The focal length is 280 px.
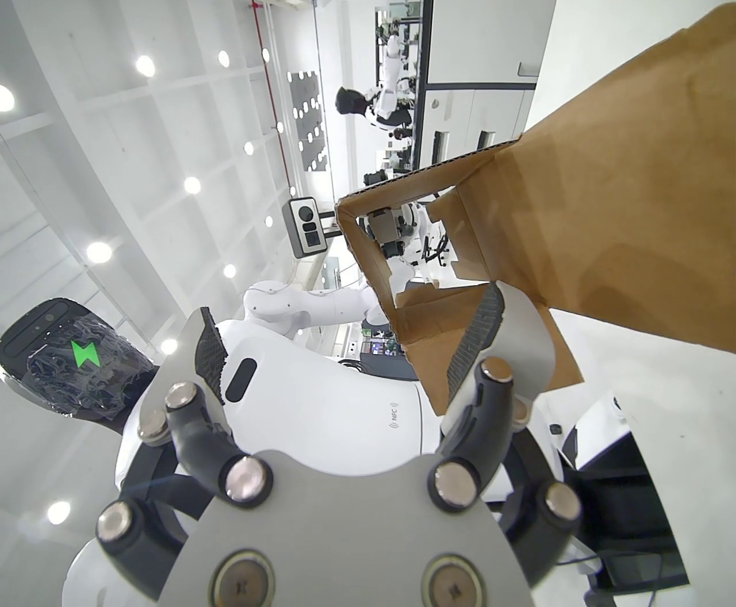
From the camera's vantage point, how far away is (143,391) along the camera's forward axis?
1.452 ft

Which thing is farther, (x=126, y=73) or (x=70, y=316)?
(x=126, y=73)

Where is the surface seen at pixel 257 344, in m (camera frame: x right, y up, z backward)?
(-0.157, -0.077, -0.439)

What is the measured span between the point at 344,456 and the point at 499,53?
0.967 meters

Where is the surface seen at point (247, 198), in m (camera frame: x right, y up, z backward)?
(-2.276, 2.050, -5.758)

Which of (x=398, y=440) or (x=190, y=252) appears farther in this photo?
(x=190, y=252)

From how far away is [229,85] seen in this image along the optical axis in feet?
16.855

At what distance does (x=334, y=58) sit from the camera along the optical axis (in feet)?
21.562

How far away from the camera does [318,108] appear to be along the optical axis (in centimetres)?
729.4

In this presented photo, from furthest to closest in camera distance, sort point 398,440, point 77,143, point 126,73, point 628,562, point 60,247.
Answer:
point 126,73, point 60,247, point 77,143, point 628,562, point 398,440

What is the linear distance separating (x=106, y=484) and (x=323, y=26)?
9.646 meters

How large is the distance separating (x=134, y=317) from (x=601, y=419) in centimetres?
460.5

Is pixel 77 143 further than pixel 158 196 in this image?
No

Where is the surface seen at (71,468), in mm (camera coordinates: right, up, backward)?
(-3316, -2016, -2977)

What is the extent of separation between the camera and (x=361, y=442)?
0.352m

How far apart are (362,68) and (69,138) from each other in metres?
6.510

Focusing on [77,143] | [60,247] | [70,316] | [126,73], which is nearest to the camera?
[70,316]

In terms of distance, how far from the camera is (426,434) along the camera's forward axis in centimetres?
35.7

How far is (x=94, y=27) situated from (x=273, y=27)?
4.994 m

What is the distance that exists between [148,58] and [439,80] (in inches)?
190.96

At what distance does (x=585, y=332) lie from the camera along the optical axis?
1.119 ft

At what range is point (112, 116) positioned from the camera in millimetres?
3099

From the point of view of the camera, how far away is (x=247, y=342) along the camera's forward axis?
16.99 inches
